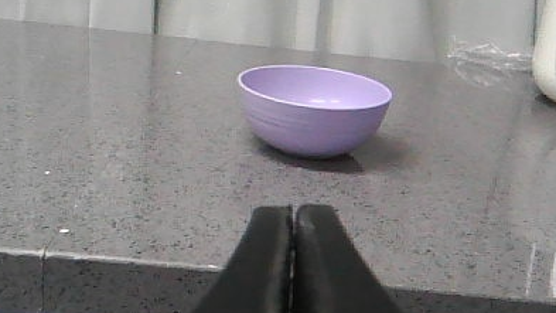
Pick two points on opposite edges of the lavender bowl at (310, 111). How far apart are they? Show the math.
True size ≈ 11.5 cm
Endpoints: (245, 111), (385, 111)
Apparent size = 385 − 245 = 140 px
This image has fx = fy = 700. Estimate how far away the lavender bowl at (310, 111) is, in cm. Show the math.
Distance from the camera = focal length × true size ÷ apparent size = 700 × 11.5 ÷ 140 = 57.5 cm
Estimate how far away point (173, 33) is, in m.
1.039
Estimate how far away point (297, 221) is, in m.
0.109
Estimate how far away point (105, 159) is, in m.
0.552
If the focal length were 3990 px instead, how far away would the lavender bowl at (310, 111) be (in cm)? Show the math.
Distance from the camera = focal length × true size ÷ apparent size = 3990 × 11.5 ÷ 140 = 327.8 cm
